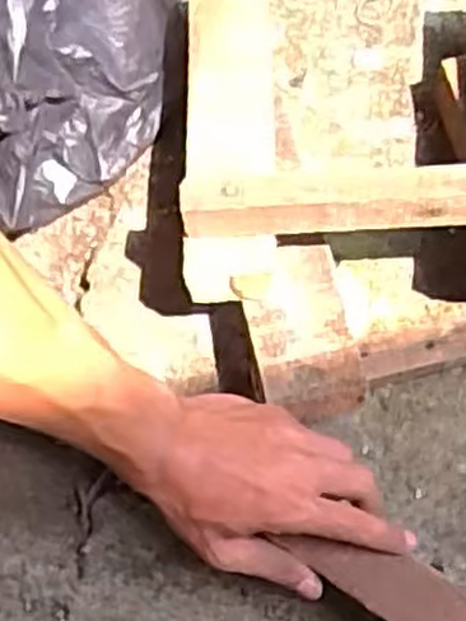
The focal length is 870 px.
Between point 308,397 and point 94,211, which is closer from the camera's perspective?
point 308,397

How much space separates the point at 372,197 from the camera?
49.2 centimetres

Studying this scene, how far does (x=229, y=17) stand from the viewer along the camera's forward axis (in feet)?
1.942

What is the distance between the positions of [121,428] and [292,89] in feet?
1.084

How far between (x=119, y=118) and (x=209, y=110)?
0.106m

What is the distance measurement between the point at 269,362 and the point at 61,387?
169 mm

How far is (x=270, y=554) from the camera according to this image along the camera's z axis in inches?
18.75

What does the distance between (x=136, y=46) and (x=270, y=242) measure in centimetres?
21.1

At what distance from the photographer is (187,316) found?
23.51 inches

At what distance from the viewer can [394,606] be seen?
0.465 meters

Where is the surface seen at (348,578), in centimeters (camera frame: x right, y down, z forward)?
(6.4, 15.0, 47.2)

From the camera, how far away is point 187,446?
0.460 m

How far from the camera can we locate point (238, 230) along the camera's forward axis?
511 mm

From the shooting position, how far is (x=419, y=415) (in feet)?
1.868

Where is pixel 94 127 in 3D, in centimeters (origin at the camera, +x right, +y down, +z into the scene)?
(-9.5, -12.6, 64.6)

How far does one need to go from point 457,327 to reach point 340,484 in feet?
0.501

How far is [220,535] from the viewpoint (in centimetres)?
46.2

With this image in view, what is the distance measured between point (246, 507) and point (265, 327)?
12.3cm

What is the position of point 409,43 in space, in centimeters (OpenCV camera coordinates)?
(13.0, -19.2, 65.8)
